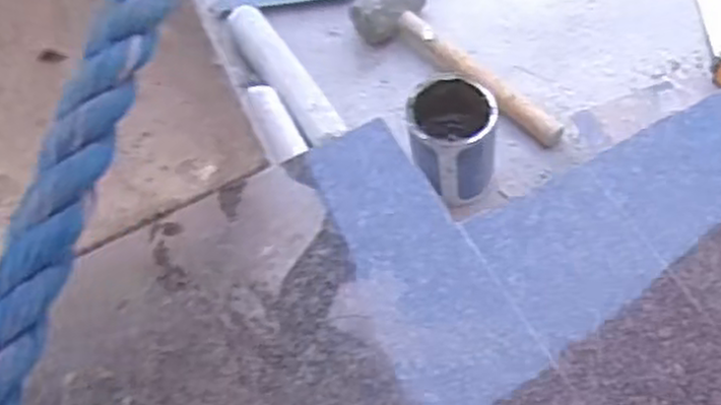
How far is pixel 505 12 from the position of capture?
110.4cm

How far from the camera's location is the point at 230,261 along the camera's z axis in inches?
16.24

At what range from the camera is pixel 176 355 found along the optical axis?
1.279 feet

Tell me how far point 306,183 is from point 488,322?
134 millimetres

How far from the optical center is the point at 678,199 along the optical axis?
38.3 cm

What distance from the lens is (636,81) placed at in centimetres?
99.5

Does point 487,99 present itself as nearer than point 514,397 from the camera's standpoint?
No

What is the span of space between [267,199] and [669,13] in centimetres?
85.3

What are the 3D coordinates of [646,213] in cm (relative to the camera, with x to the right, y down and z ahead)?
(15.5, 0.5, 38.1)

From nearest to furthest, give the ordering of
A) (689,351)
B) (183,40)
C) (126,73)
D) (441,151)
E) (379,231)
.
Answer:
(126,73), (689,351), (183,40), (379,231), (441,151)

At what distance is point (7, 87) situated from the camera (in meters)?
0.349

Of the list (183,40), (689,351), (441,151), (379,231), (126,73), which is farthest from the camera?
(441,151)

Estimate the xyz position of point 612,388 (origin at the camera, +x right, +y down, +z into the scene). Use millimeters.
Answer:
(121, 89, 332)

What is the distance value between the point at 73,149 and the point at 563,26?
0.934m

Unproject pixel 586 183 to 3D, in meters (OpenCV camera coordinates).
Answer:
(0.126, -0.012, 0.400)

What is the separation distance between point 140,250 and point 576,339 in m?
0.239

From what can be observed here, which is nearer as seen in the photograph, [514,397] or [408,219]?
[514,397]

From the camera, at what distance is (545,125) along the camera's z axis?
3.111ft

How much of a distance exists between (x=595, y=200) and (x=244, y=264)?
192 millimetres

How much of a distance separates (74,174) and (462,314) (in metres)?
0.189

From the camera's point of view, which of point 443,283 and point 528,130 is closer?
point 443,283

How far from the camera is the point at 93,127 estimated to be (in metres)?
0.269

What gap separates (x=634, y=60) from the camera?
40.29 inches
